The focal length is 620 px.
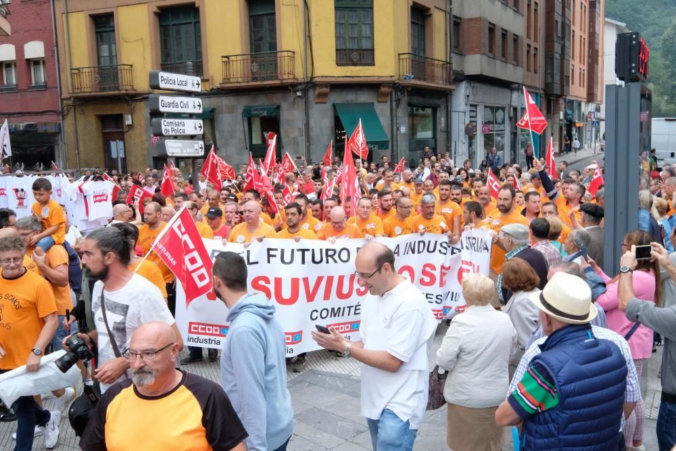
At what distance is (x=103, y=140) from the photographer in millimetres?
28281

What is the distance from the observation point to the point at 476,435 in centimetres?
399

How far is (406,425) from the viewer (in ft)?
11.7

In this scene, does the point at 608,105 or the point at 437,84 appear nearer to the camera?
the point at 608,105

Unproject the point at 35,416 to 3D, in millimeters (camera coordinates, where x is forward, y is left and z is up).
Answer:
(4793, 2341, -1481)

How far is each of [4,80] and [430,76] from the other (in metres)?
20.1

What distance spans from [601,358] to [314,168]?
15206mm

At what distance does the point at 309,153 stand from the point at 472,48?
11805mm

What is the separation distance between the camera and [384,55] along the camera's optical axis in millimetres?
24359

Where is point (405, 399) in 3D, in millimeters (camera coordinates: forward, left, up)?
(3541, -385, -997)

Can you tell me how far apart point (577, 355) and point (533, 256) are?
192cm

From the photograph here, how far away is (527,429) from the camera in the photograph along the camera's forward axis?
302 centimetres

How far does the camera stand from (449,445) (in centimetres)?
416

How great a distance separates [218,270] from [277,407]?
0.79 meters

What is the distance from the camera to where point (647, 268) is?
4.21 m

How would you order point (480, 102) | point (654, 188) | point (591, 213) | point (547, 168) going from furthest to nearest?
point (480, 102), point (547, 168), point (654, 188), point (591, 213)

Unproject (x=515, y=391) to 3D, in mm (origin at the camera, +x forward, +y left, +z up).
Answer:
(2959, -848, -795)

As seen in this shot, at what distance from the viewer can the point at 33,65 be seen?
28875 millimetres

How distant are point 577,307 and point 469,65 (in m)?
29.2

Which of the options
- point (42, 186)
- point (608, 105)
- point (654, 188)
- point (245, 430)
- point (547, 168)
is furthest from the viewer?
point (547, 168)

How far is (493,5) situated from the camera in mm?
32938

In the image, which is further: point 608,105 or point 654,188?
point 654,188
